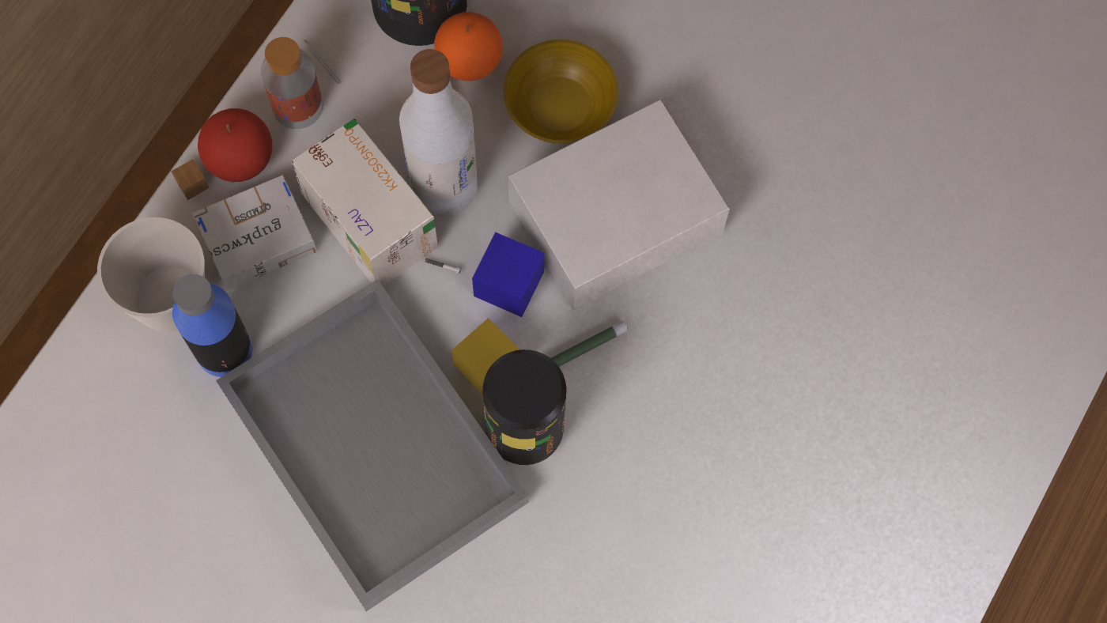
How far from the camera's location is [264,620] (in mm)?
1400

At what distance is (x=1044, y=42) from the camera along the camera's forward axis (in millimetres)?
1583

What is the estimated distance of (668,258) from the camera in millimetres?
1499

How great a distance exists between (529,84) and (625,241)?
0.197 meters

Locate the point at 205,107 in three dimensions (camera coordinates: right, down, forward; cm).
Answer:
(-45.2, -26.4, 221.6)

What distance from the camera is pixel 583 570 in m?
1.417

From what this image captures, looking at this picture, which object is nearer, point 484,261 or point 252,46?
point 484,261

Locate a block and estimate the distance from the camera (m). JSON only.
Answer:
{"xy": [481, 352], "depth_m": 1.433}

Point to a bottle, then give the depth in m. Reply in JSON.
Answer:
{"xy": [291, 84], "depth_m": 1.470}

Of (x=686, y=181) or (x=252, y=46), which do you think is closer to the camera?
(x=686, y=181)

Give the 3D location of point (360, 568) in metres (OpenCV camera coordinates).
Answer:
(-0.159, 0.213, 1.411)

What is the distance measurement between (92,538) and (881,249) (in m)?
0.723

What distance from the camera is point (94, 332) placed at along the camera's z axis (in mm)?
1478

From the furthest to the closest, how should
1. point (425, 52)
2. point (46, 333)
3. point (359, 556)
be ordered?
point (46, 333) → point (359, 556) → point (425, 52)

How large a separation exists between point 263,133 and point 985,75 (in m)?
0.658

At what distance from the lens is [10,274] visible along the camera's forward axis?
6.678 ft

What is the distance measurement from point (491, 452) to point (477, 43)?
14.44 inches

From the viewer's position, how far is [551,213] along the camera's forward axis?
145.9cm

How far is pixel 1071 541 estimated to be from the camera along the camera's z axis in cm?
121.8
